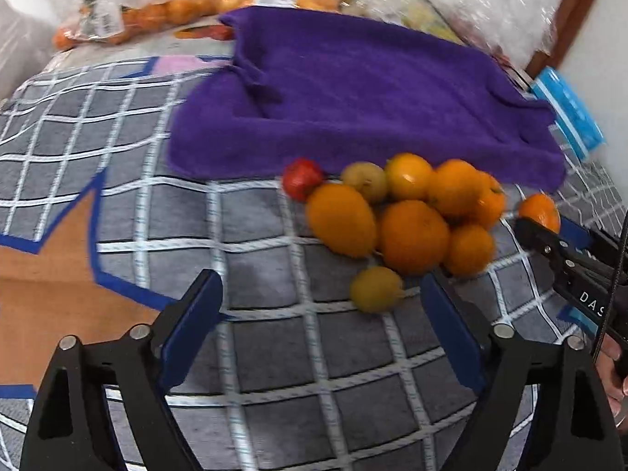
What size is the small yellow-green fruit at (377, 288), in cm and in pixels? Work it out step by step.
Real size ≈ 2.5 cm
Edges: (360, 311), (391, 270)
Size in pixels = √((391 − 360)² + (311 − 270)²) = 51 px
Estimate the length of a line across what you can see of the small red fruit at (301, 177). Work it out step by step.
Real size ≈ 2.3 cm
Edges: (286, 194), (315, 163)
Size in pixels = √((315 − 286)² + (194 − 163)²) = 42 px
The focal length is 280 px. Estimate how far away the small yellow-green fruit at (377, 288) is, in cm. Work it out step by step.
Distance = focal length × real size / size in pixels = 280 × 2.5 / 51 = 13.7 cm
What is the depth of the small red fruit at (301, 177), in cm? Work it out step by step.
Distance = focal length × real size / size in pixels = 280 × 2.3 / 42 = 15.3 cm
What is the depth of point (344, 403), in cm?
10.2
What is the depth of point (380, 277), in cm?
13.0
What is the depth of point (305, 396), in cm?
10.2
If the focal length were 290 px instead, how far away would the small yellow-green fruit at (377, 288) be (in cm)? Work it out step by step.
Distance = focal length × real size / size in pixels = 290 × 2.5 / 51 = 14.2 cm
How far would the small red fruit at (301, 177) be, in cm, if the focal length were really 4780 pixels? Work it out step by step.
Distance = focal length × real size / size in pixels = 4780 × 2.3 / 42 = 261.8 cm
